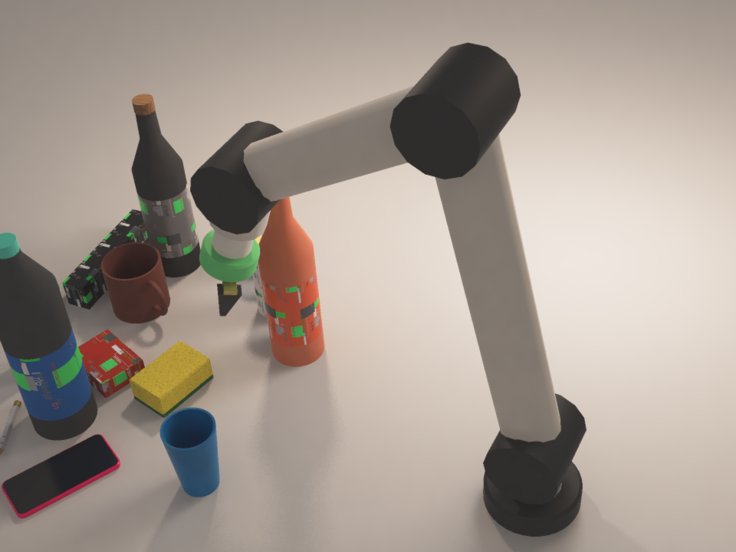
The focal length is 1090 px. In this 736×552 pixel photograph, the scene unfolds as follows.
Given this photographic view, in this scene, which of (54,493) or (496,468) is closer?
(496,468)

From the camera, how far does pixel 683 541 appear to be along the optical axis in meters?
1.29

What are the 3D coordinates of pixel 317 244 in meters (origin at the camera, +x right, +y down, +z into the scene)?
(-0.081, -0.050, 1.742)

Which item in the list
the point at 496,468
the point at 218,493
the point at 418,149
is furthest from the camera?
the point at 218,493

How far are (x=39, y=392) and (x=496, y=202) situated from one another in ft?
2.24

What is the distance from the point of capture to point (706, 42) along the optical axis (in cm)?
215.5

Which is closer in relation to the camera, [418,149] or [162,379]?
[418,149]

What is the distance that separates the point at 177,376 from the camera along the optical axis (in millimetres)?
1483

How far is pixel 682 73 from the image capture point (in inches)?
81.63

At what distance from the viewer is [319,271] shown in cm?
169.2

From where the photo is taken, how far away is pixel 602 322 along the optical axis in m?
1.57

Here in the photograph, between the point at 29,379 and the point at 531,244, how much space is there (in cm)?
78.6

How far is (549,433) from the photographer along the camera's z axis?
1.23 m

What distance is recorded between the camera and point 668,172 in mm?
1837

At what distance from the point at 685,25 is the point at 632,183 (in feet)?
1.85

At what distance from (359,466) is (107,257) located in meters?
0.51

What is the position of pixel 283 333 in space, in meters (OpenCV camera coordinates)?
(-0.117, 0.080, 1.499)

